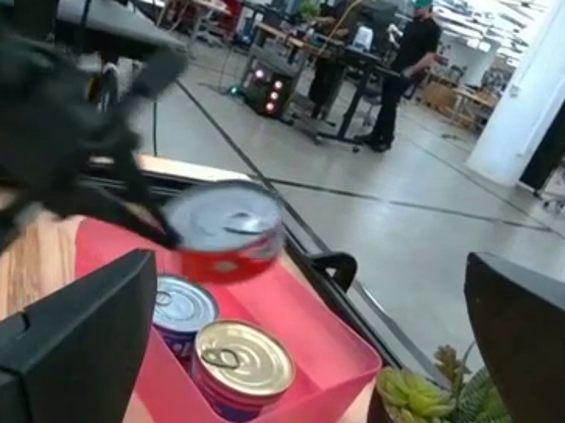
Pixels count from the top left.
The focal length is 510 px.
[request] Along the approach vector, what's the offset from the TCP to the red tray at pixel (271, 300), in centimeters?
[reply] 36.1
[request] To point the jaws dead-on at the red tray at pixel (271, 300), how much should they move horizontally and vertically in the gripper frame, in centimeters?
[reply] 0.3 left, then 24.6 down
